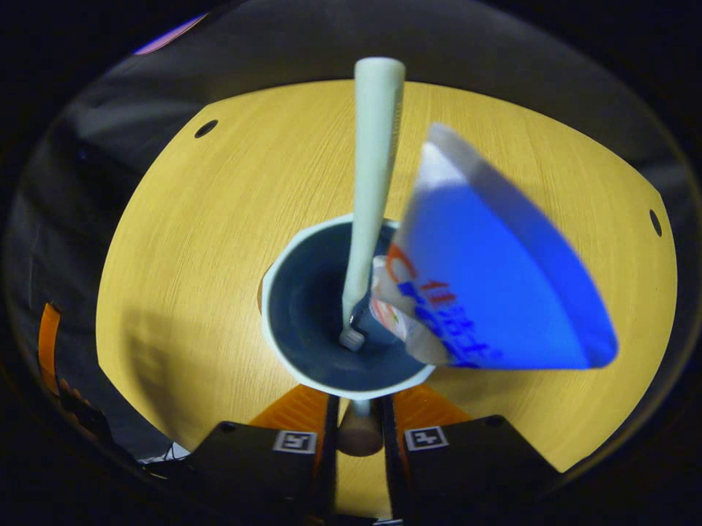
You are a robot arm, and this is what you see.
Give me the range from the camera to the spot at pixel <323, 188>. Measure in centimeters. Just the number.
25

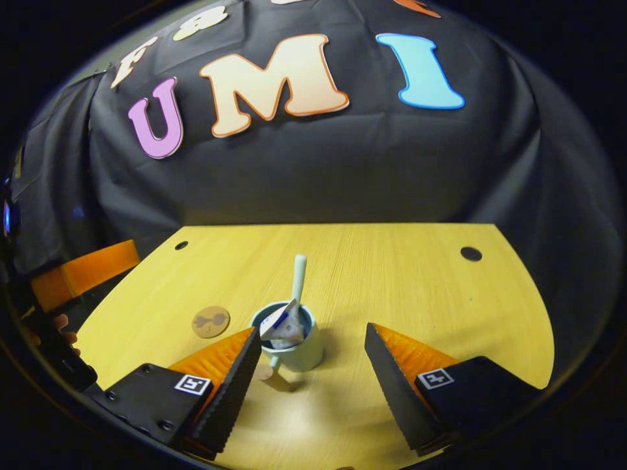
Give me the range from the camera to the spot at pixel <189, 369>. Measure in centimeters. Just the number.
7

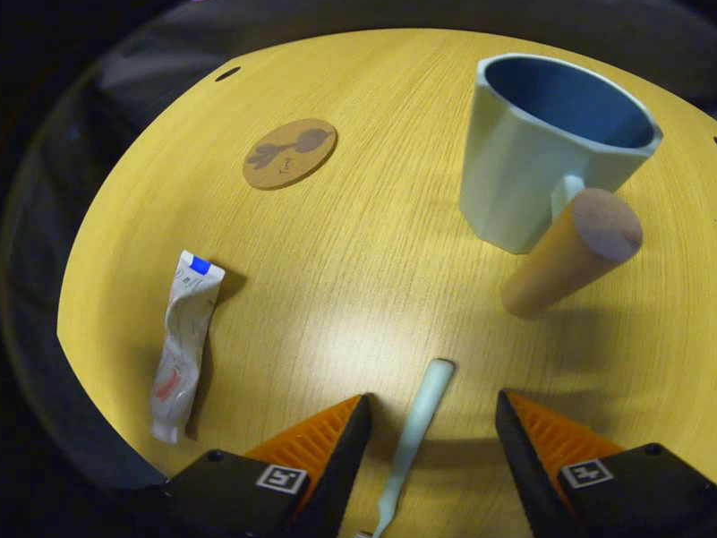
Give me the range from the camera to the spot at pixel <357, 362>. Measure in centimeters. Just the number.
15

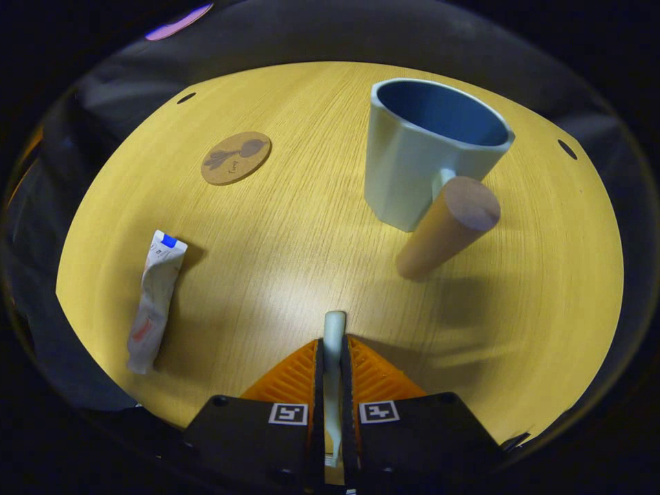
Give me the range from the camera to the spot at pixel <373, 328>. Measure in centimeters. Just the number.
14

